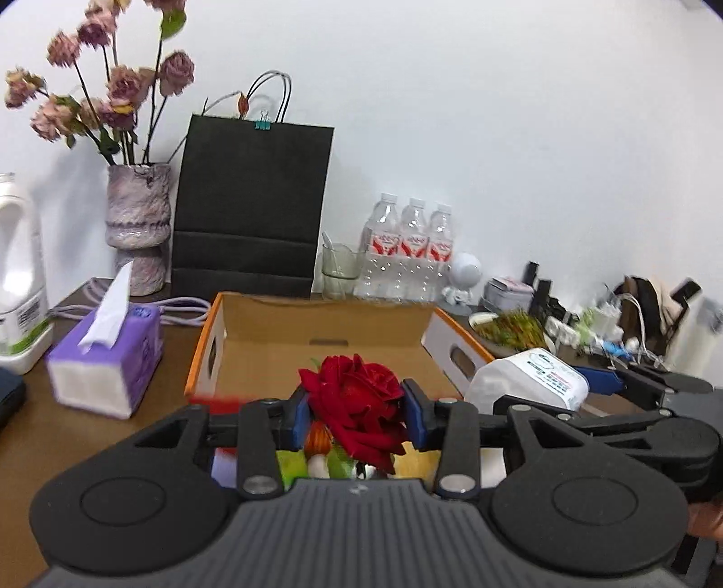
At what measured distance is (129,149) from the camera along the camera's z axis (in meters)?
0.428

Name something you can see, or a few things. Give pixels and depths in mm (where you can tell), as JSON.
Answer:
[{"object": "black paper bag", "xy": [253, 204], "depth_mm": 528}, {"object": "open cardboard box", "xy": [271, 335], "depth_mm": 483}, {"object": "purple tissue box", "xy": [106, 367], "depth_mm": 248}, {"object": "glass cup", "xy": [339, 272]}, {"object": "white jug", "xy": [18, 280]}]

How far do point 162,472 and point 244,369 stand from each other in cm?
37.1

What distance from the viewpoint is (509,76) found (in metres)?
0.619

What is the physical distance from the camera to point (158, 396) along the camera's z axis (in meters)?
0.319

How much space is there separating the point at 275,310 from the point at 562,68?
944 millimetres

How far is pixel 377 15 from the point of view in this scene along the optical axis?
516 mm

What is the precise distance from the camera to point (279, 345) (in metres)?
0.481

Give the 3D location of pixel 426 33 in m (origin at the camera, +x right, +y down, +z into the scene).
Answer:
(0.145, -0.588, 0.551)

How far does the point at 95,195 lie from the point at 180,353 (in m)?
0.464

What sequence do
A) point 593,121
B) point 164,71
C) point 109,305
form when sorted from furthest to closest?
point 593,121
point 164,71
point 109,305

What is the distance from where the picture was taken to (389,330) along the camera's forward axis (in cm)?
52.6

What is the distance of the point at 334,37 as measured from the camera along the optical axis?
0.525m

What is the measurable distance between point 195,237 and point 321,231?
0.869 ft

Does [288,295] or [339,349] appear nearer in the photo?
[339,349]

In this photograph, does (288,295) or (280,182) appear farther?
(288,295)

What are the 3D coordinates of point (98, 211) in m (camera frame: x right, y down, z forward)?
(-0.565, -0.199, 0.549)

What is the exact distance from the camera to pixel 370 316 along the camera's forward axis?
510 millimetres
